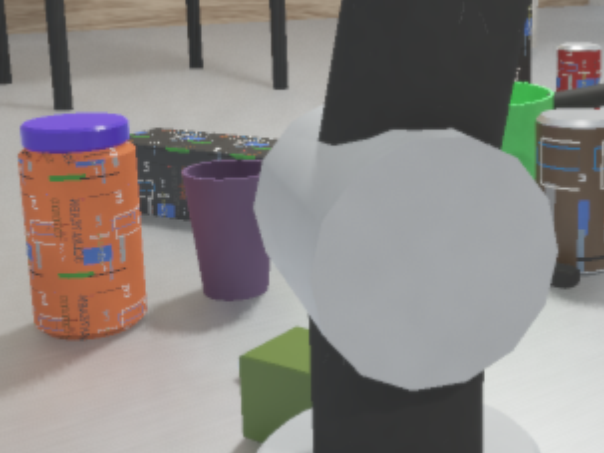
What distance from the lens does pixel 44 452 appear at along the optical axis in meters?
0.52

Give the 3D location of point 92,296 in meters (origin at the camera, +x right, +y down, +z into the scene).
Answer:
(-0.130, 0.043, 0.649)

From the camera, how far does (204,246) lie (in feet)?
2.32

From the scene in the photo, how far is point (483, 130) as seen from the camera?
0.36m

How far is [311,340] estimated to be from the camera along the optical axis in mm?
398

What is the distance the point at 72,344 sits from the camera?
0.66 metres

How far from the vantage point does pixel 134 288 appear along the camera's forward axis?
26.28 inches

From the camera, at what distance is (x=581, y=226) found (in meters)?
0.71

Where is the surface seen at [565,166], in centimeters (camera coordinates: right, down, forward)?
(19.7, -4.4, 70.2)

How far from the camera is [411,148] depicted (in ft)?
1.09

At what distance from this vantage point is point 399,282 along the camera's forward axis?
13.61 inches
